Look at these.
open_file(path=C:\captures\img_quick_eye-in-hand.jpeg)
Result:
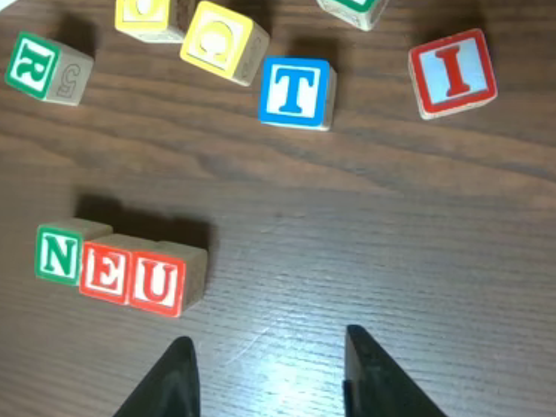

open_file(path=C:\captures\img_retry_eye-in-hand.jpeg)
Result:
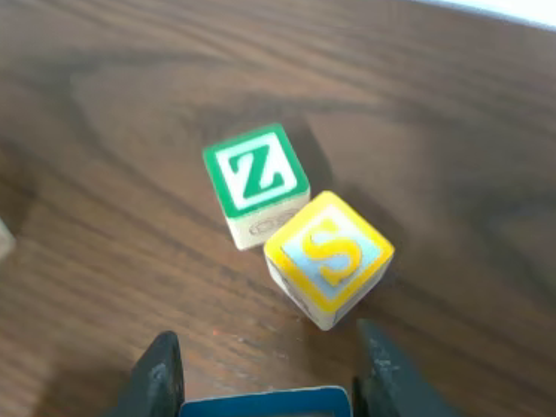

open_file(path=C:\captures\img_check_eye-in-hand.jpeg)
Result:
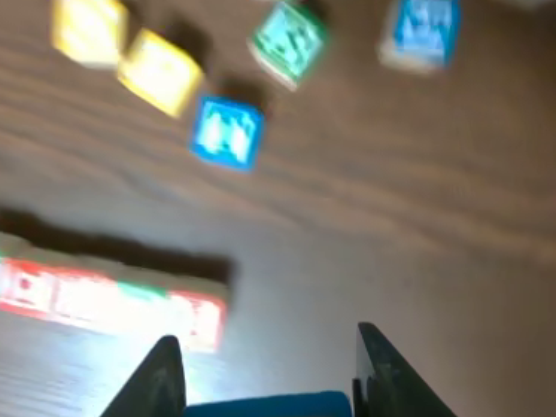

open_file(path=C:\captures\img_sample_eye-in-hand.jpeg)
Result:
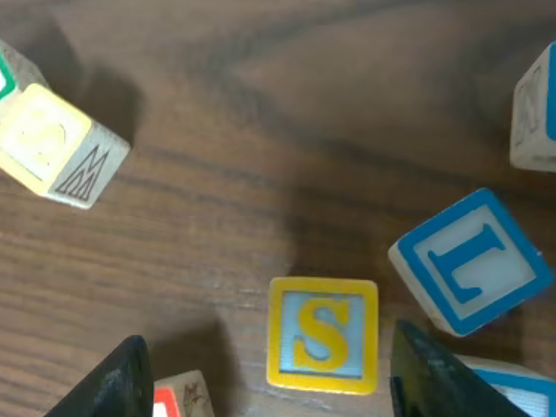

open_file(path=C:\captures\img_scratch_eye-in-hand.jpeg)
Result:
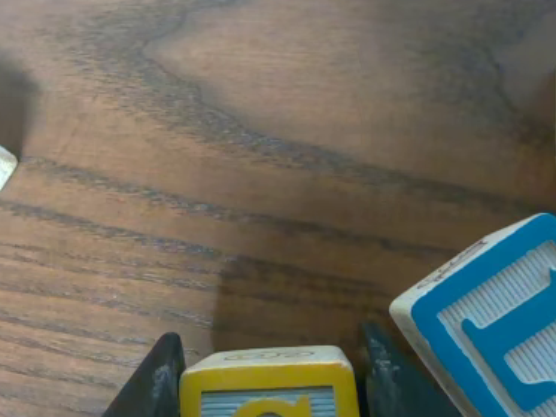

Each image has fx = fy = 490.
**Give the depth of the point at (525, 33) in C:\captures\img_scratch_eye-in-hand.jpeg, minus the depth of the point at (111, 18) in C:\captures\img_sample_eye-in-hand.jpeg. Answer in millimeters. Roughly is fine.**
-75 mm

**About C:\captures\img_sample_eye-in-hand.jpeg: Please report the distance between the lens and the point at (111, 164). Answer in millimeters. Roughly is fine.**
about 178 mm

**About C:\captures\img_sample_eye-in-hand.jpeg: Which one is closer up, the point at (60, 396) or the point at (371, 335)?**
the point at (371, 335)

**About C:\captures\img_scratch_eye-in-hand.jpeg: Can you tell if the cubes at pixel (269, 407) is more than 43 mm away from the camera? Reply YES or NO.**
YES

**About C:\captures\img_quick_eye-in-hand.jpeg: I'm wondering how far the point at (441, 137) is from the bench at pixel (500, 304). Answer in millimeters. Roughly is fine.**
about 84 mm

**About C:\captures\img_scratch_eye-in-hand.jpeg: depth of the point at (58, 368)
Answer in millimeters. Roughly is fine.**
about 116 mm

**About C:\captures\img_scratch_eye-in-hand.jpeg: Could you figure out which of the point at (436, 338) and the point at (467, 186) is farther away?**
the point at (467, 186)

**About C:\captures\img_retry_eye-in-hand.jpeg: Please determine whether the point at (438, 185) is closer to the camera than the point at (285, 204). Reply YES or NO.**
NO

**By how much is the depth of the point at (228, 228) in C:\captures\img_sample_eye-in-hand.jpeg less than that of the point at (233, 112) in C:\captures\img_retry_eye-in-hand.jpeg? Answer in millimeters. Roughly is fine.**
38 mm

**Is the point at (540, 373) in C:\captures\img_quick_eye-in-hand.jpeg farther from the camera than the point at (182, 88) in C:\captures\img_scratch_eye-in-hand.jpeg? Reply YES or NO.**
YES

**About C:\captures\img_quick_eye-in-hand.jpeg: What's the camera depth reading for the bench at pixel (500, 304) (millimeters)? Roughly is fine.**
about 234 mm

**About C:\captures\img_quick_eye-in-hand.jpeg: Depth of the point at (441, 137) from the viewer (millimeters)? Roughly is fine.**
about 233 mm

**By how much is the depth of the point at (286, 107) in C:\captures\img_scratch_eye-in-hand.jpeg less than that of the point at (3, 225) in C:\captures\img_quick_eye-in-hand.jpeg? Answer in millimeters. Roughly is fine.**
180 mm

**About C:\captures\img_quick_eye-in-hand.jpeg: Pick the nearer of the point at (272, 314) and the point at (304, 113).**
the point at (304, 113)

